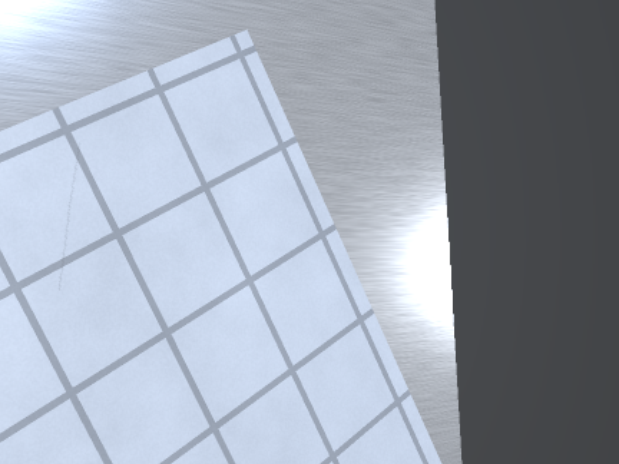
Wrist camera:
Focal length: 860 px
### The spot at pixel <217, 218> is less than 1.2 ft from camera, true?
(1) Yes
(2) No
(1)

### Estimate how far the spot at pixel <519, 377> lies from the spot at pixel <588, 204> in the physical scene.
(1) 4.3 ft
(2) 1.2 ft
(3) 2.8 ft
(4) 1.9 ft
(2)

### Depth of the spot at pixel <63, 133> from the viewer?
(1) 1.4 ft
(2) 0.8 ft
(2)

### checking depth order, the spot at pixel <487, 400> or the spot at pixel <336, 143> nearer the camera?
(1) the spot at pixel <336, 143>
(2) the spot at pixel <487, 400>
(1)

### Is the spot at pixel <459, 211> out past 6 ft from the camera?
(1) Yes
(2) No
(2)

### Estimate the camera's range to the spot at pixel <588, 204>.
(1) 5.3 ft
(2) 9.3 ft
(1)

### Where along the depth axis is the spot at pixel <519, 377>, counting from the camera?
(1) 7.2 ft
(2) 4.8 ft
(2)

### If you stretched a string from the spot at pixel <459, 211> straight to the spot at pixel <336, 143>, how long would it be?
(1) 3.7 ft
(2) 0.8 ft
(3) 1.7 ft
(1)

